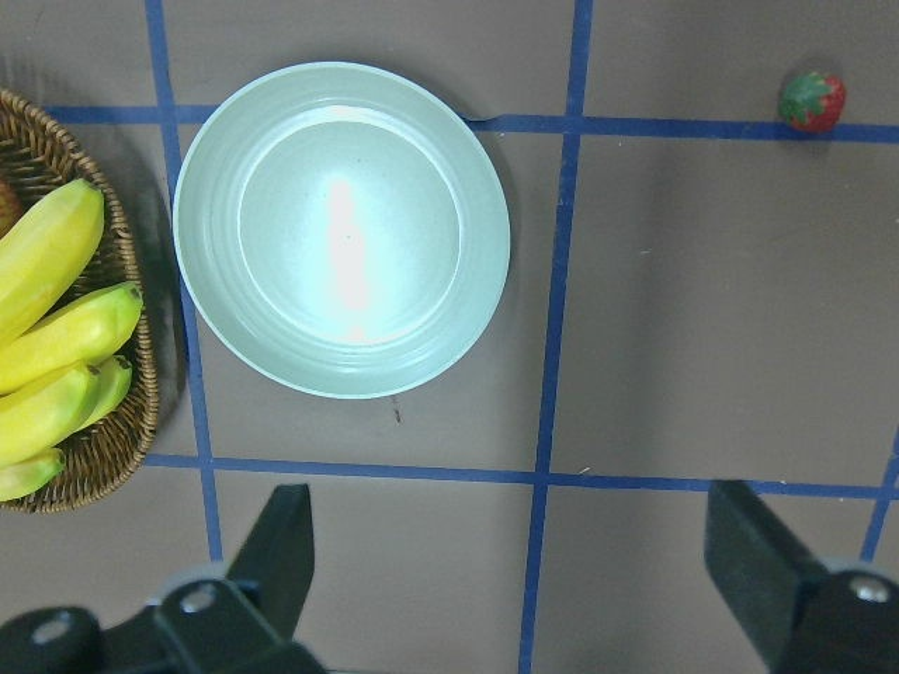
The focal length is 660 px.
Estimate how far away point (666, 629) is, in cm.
50.4
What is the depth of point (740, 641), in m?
0.505
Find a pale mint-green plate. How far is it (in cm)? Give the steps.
Position in the image: (342, 216)
Edge pixels: (174, 230), (509, 230)
Apparent size = 509 - 174 = 335 px
True size: about 19.5 cm
Distance = focal length * true size / apparent size = 660 * 19.5 / 335 = 38.4 cm
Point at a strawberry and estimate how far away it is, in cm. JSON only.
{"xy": [812, 98], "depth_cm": 34.2}
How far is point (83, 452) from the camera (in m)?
0.441
